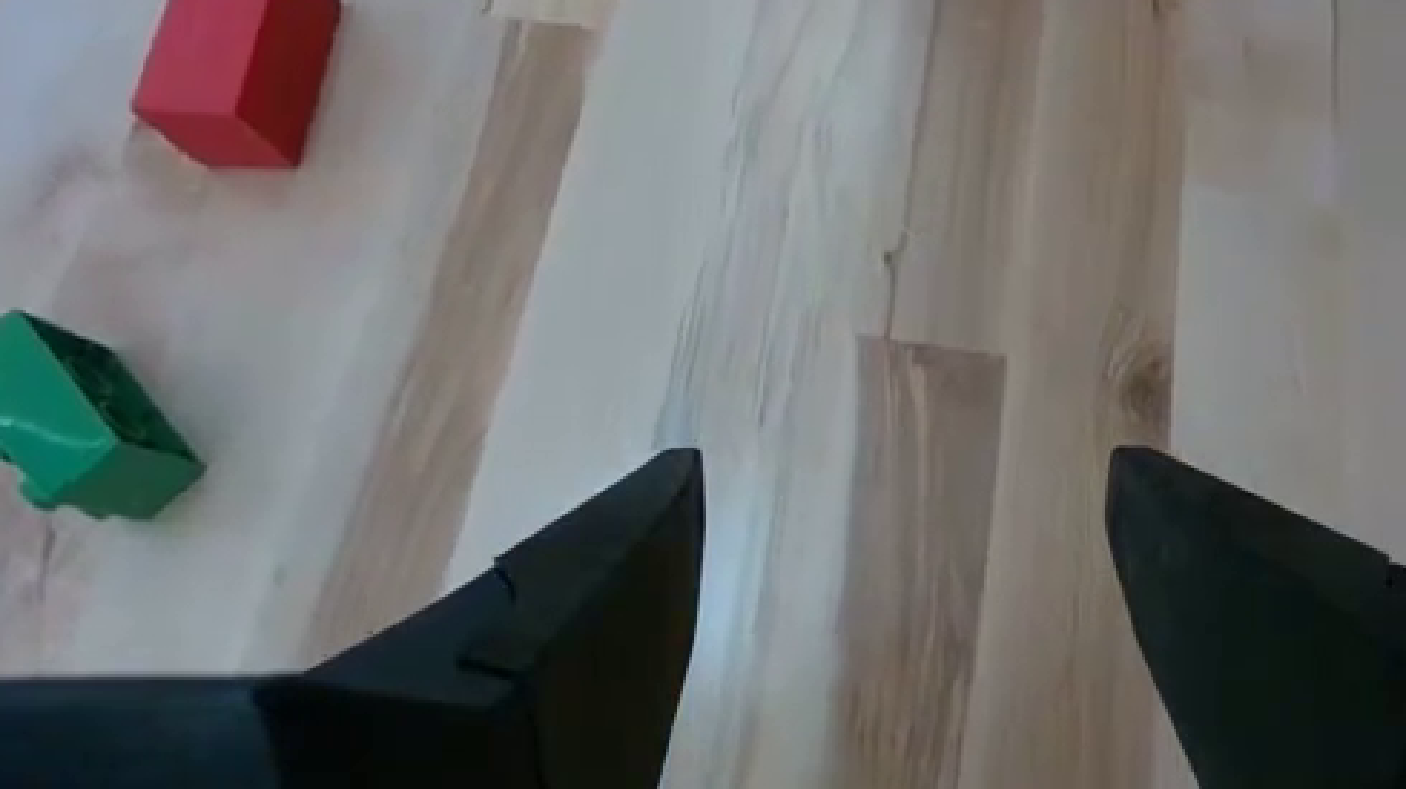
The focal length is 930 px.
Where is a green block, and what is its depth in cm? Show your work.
Location: (78, 417)
Endpoints: (16, 466), (129, 373)
Apparent size = sqrt((129 - 16)^2 + (466 - 373)^2) = 146 px
Actual size ≈ 3.6 cm
Distance from the camera = focal length * actual size / apparent size = 930 * 3.6 / 146 = 22.9 cm
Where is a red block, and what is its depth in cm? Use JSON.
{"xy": [233, 44], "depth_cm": 24.7}
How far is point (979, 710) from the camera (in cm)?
21.8
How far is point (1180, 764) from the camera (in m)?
0.21
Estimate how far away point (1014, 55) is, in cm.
27.8
